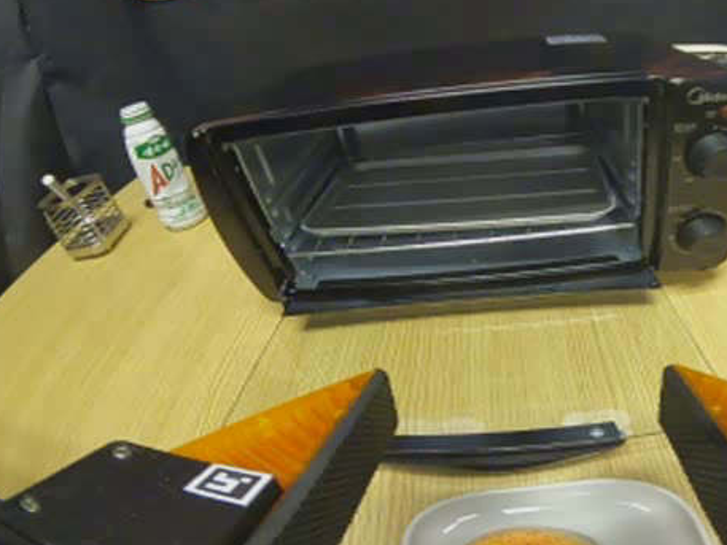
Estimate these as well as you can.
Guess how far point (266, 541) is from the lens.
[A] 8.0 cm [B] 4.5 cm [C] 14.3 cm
A
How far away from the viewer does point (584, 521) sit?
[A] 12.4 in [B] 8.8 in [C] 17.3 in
B
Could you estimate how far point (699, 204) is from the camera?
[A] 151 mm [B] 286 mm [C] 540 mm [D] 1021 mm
B
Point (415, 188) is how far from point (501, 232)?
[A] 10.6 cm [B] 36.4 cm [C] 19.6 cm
A
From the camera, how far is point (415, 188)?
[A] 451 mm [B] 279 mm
A
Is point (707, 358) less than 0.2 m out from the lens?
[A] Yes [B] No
B
